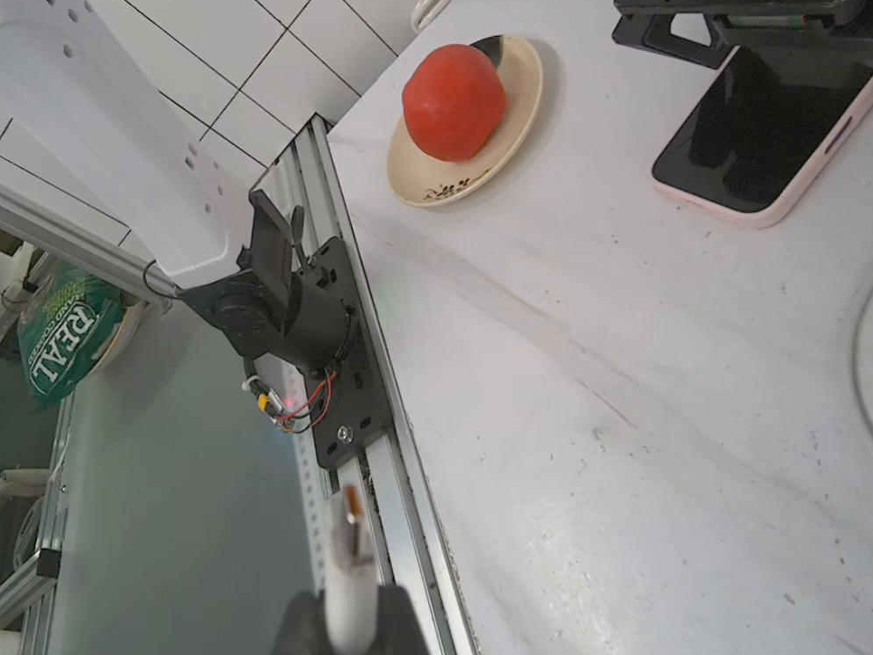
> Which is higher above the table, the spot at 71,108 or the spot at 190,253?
The spot at 71,108 is higher.
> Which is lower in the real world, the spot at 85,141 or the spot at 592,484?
The spot at 592,484 is lower.
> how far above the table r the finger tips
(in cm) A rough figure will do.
The drop is 23 centimetres.
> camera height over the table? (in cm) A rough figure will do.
The camera is at 31 centimetres.
